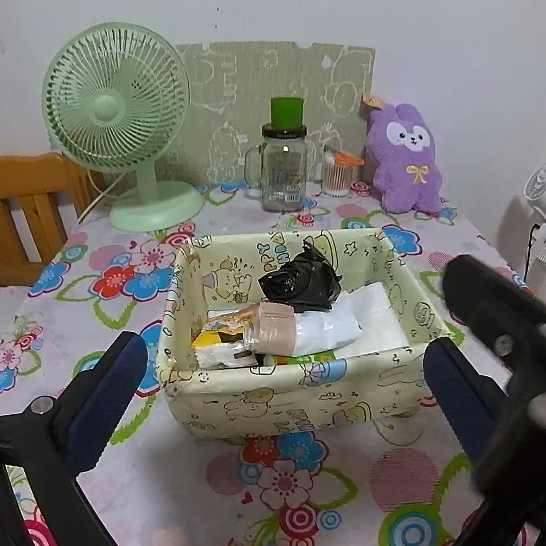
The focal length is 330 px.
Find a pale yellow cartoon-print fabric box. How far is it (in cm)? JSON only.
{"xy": [296, 392], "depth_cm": 19.8}
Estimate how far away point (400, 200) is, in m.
0.562
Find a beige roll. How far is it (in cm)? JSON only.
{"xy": [277, 330], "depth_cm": 22.4}
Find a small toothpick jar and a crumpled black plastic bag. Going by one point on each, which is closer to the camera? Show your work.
Small toothpick jar: pixel (340, 178), depth ≈ 61.3 cm
Crumpled black plastic bag: pixel (300, 282), depth ≈ 23.8 cm
Compare the depths: 23.8 < 61.3
Closer to the camera: crumpled black plastic bag
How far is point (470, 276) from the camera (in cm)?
8.8
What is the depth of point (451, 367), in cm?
8.8
